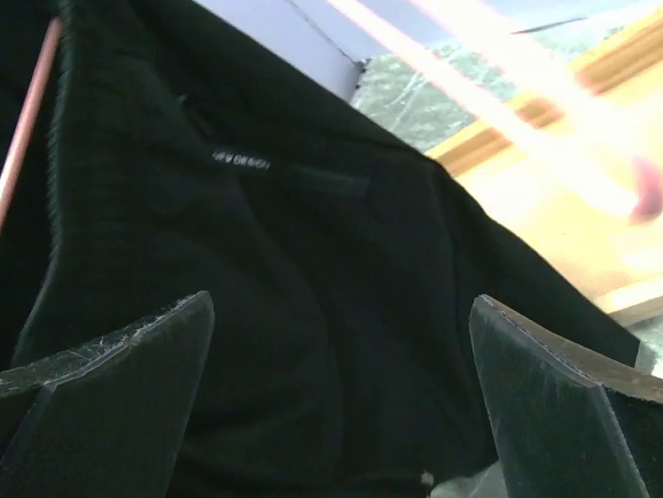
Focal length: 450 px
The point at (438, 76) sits 60.0 centimeters from the camera.
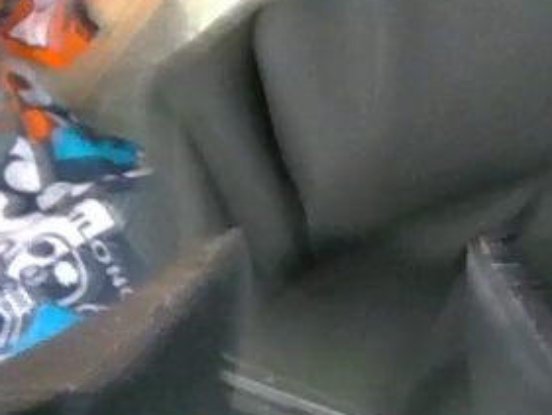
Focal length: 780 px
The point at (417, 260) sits 23.3 centimeters from the camera.
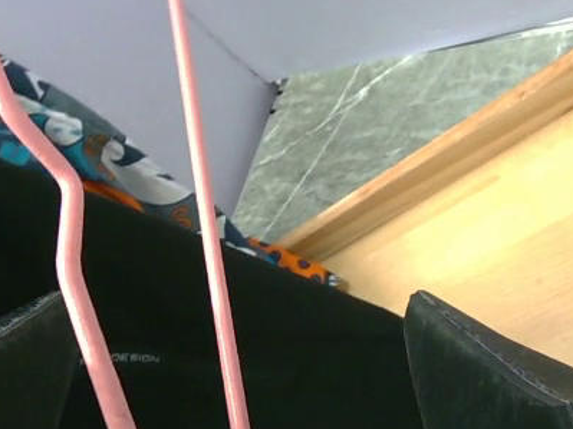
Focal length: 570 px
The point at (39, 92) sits 43.0 centimeters from the camera.
